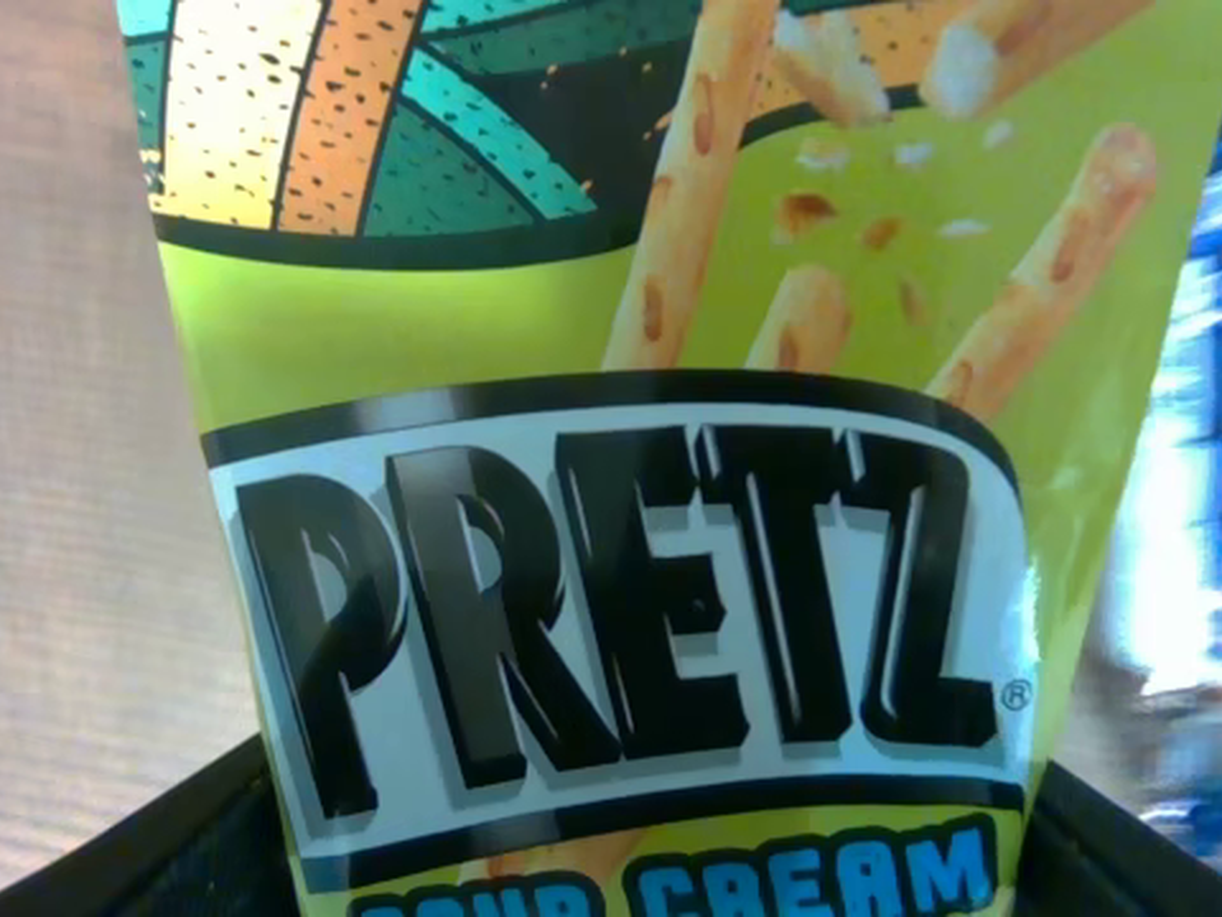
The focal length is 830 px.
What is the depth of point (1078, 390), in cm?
6.2
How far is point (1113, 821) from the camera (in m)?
0.068
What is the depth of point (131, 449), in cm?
18.5
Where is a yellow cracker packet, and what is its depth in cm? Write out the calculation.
Location: (668, 485)
Endpoints: (210, 458), (1129, 458)
Apparent size = 1129 − 210 = 919 px
Actual size ≈ 7.2 cm
Depth = focal length × actual size ÷ apparent size = 830 × 7.2 ÷ 919 = 6.5 cm
